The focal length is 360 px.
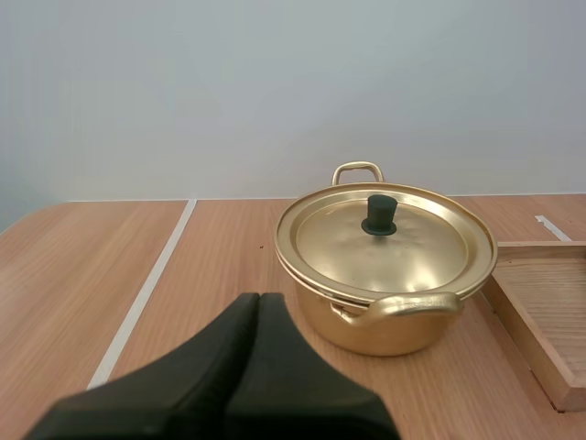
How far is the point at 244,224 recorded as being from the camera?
0.441 m

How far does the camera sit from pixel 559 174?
0.481 metres

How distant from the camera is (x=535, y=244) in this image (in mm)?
351

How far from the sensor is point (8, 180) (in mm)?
487

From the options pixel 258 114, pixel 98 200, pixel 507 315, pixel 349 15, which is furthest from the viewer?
pixel 98 200

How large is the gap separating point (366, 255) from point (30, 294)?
1.033 ft

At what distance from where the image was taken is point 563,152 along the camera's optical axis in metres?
0.464

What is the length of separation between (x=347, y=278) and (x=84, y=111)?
1.300 ft

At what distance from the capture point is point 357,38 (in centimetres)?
39.5

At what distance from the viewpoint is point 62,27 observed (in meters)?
0.388

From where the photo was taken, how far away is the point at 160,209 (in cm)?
47.5

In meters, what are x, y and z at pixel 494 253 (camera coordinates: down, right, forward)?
(0.024, 0.139, 0.252)

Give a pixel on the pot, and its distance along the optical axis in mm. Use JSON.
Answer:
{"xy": [395, 330], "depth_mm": 235}

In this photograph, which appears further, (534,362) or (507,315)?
(507,315)

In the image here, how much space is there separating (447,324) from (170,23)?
401mm

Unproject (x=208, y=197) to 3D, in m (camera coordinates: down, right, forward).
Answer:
(-0.030, -0.128, 0.501)

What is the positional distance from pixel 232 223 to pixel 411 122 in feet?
0.844

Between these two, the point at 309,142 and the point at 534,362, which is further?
the point at 309,142
